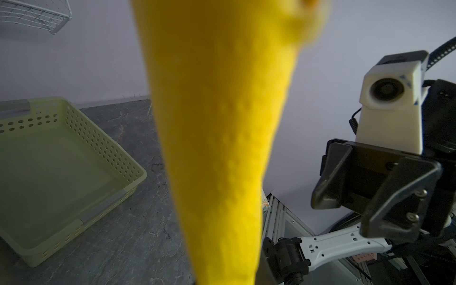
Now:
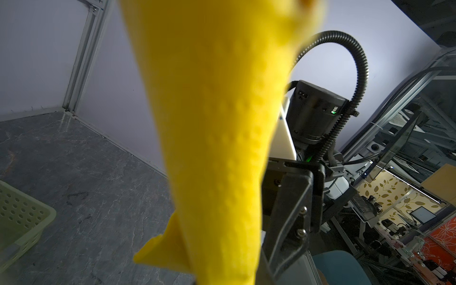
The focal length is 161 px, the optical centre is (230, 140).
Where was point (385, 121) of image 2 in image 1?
out of view
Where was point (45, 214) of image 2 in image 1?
[140, 173]
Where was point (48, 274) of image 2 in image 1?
[138, 219]
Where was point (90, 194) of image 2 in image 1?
[165, 166]
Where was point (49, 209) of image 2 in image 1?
[143, 170]
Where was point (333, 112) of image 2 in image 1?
moved
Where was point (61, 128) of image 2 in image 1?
[150, 112]
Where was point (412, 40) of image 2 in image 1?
out of view
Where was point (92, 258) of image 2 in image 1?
[165, 217]
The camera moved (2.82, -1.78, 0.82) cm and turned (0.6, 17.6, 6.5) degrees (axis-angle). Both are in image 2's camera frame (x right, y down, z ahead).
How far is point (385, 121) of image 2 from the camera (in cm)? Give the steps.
In image 1: out of view, so can't triangulate
Depth ≈ 59.9 cm
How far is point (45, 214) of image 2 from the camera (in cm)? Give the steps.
In image 1: (140, 173)
Lens distortion: small
Corrected for the turn = (140, 173) rotated by (-0.6, -17.6, -6.5) degrees = (65, 200)
Parallax in x = 65 - 45 = 20 px
Pixels from centre = 65 - 230 = -165 px
Depth = (focal length × move right - pixels from centre × move ahead) / parallax = (161 × 2.82 - (-165) × 0.82) / 20 = (454.02 - (-135.3)) / 20 = 589.32 / 20 = 29.5 cm
